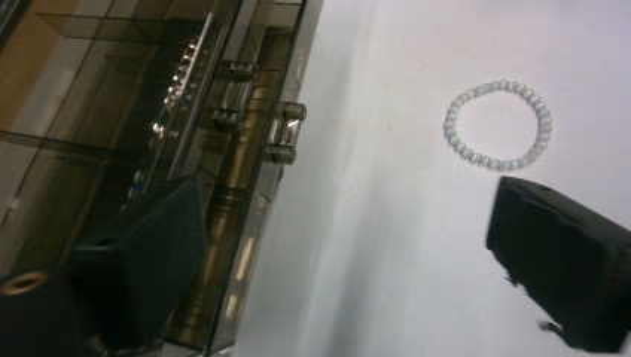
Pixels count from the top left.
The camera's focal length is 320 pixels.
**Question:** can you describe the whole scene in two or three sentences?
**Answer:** a white tabletop fills much of the view, with a ring of pale, shiny beads lying on it toward the upper right. on the left is a tinted, see-through plastic box with compartments and some shiny beaded things inside. two dark, blurry gripper fingers reach in from the lower left and lower right.

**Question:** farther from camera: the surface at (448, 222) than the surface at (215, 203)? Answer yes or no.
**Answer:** yes

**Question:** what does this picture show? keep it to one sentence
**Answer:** a robot gripper's dark fingers are over a white surface with a pale beaded bracelet on the right and a smoky see-through plastic organizer on the left.

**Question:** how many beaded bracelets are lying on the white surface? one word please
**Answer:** one

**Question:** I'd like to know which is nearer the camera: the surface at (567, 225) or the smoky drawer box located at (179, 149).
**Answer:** the surface at (567, 225)

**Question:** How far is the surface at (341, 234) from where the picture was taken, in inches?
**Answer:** 8.1 in

